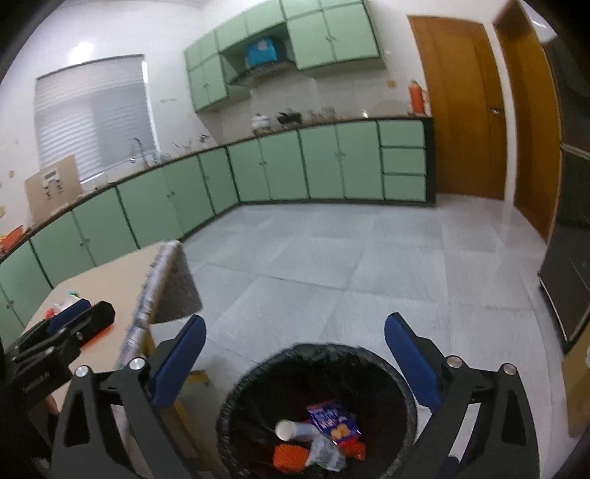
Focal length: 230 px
[request] How far apart, point to point, are the spot at 111,220 and the paper cup @ 286,429? (Unit: feet) Roughly is fine. Tell me briefly.
[reply] About 6 ft.
[request] How far is the spot at 307,101 from where the picture was taken? (Unit: feet) Roughly is fine. Tell me briefly.
[reply] About 7 ft.
[request] If you measured straight from the spot at 217,273 to the black-lined bin @ 369,359 with a ruler, what would you get? (Unit: feet) Roughly is fine. Tell me briefly.
[reply] Roughly 4 ft.
[request] How far does the camera sit from the spot at 271,225? (Unit: feet) Roughly is fine. Answer in a sentence.
[reply] It's about 6 ft away.
[request] Which is closer to where the photo was taken from, the spot at 229,65 or the black-lined bin @ 369,359? Answer in a sentence.
[reply] The nearer one is the black-lined bin @ 369,359.
[request] If I drew a straight line from the spot at 271,225 to the spot at 288,286, how long would it be? (Unit: feet) Roughly is fine. Tell me briefly.
[reply] Approximately 3 ft.
